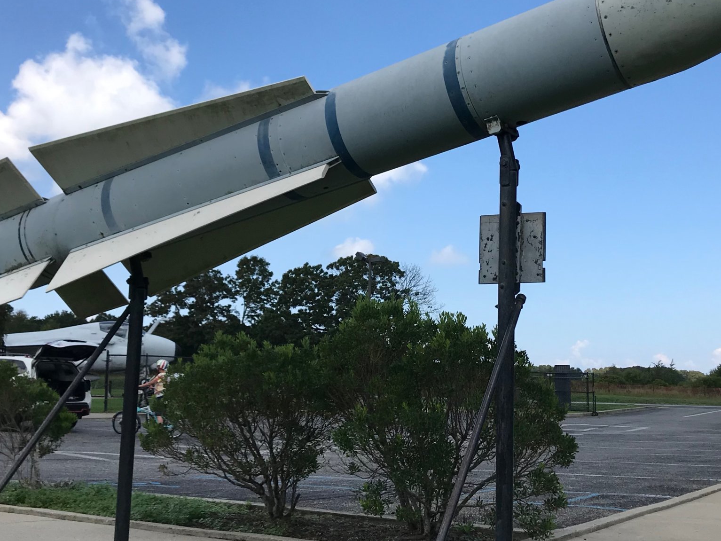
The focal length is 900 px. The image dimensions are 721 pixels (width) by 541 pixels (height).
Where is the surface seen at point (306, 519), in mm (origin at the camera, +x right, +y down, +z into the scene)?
(-501, 2321, 8472)

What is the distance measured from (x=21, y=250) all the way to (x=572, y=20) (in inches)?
173

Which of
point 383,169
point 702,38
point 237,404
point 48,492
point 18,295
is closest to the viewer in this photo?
point 702,38

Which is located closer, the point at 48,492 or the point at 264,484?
the point at 264,484

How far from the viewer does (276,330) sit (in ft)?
193

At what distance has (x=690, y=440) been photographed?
20.7 meters

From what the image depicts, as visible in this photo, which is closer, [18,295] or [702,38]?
[702,38]

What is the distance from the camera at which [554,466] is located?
6.98 m

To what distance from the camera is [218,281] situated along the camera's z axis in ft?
218

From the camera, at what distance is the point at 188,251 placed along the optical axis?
6500 mm

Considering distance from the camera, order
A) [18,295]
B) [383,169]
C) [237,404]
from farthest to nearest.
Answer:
1. [237,404]
2. [18,295]
3. [383,169]

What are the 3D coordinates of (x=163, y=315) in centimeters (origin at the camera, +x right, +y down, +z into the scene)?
(-1426, 325, 6629)

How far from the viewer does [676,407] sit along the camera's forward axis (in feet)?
131

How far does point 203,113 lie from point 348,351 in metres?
2.40

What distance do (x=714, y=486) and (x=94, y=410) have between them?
23.3m

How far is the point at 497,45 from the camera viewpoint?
4687mm

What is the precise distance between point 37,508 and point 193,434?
2399 mm

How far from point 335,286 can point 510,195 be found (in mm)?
56538

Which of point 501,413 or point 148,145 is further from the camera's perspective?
point 148,145

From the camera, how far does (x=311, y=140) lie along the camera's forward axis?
5.43m

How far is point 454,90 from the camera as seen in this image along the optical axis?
4.82m

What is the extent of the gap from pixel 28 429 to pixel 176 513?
93.4 inches

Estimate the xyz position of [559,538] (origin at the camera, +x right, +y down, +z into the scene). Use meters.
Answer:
(1.70, 2.29, 7.65)
